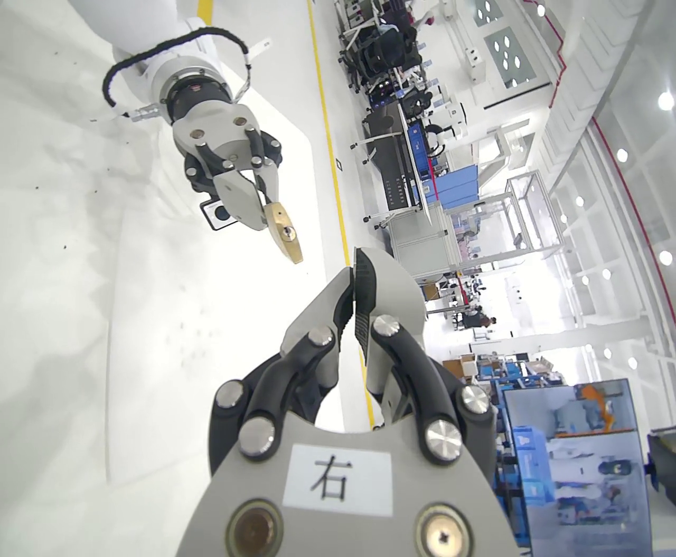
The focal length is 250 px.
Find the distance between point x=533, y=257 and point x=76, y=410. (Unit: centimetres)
The distance is about 341.3 cm.
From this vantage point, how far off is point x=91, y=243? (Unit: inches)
10.2 in or so.
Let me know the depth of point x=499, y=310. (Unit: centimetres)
It's about 559.1 cm away.
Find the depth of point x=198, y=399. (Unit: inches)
I'd estimate 12.2 in.
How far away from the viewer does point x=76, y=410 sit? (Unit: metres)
It's 0.213 m away.
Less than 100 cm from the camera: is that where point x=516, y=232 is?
no
